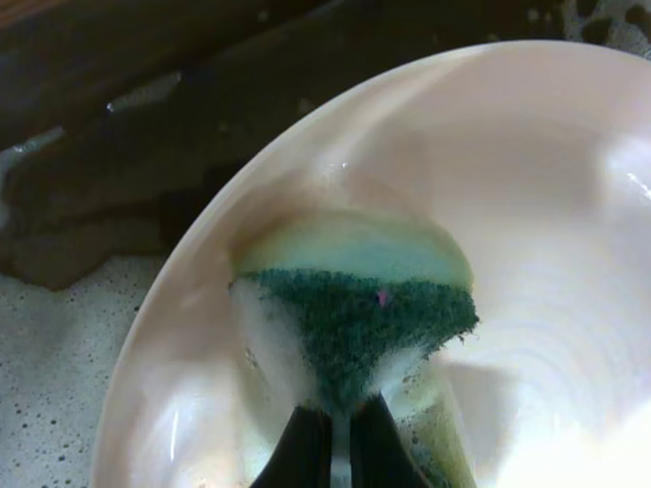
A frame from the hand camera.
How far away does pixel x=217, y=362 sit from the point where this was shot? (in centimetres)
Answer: 9.9
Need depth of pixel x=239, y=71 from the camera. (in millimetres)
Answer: 98
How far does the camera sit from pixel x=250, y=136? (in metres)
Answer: 0.100
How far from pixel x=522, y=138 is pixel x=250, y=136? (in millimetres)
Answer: 64
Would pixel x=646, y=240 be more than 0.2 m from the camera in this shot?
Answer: no
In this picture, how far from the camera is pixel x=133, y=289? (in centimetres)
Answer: 9.8
